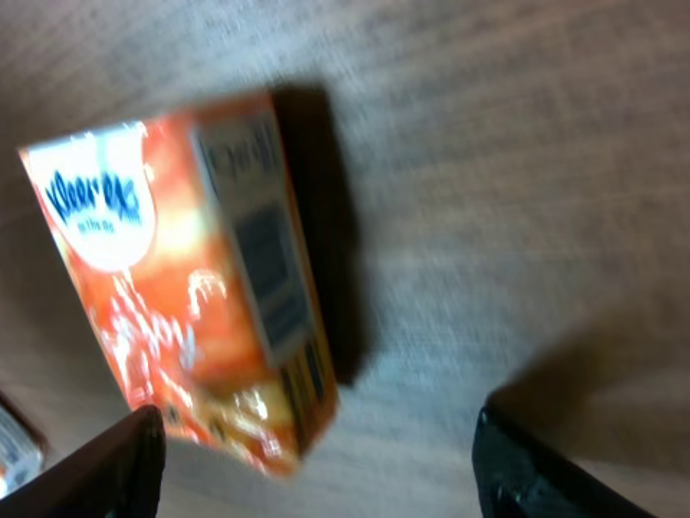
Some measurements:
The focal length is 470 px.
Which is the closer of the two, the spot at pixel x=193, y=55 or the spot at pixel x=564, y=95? The spot at pixel x=564, y=95.
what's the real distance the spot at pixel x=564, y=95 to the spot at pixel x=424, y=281 39mm.
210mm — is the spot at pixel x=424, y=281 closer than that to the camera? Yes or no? Yes.
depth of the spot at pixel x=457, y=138 76mm.
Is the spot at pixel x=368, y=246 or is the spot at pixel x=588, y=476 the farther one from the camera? The spot at pixel x=368, y=246.
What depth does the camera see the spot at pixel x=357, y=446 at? 123mm.
